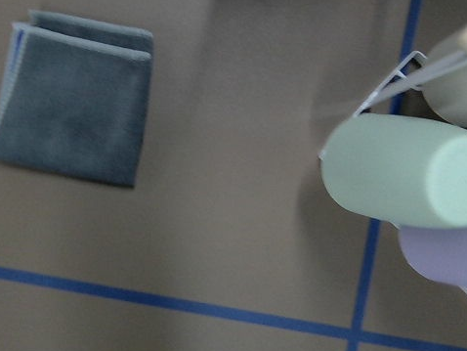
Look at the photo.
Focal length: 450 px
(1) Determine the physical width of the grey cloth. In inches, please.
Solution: ~5.1 inches
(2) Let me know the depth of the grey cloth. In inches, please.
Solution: ~15.3 inches
